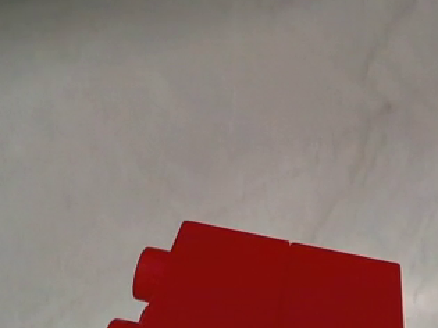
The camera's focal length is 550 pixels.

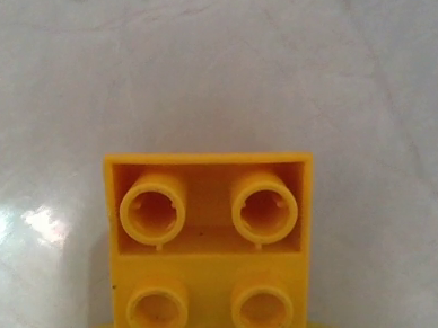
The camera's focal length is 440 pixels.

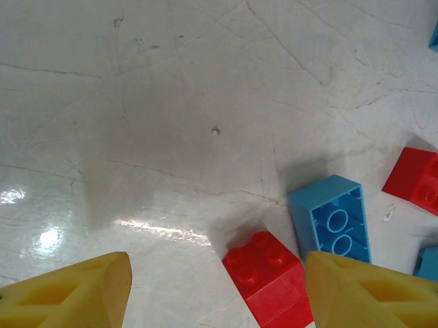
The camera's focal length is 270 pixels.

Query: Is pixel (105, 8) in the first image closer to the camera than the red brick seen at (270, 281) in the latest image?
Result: no
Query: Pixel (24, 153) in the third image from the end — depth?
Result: 21.1 centimeters
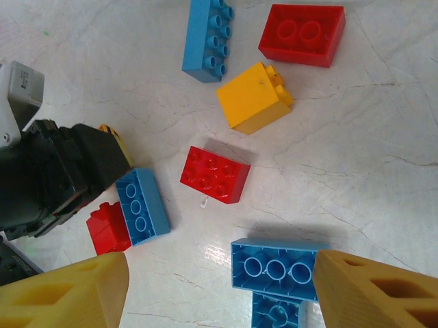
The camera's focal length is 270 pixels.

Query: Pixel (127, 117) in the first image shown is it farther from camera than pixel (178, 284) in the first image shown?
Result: yes
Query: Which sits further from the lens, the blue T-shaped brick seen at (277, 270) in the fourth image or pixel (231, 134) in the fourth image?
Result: pixel (231, 134) in the fourth image
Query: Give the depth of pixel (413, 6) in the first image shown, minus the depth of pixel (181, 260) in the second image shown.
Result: 14.8 centimeters
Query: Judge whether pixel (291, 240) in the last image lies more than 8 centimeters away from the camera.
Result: yes
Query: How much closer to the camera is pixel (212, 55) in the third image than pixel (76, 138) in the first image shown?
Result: 9.2 centimeters
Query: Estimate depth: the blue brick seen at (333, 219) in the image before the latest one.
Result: 14.2 centimeters
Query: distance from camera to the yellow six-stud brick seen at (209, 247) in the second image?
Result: 6.9 centimeters
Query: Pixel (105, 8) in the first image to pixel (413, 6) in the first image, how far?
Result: 12.1 centimeters
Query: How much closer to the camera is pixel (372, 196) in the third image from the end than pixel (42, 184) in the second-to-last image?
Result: 2.3 centimeters
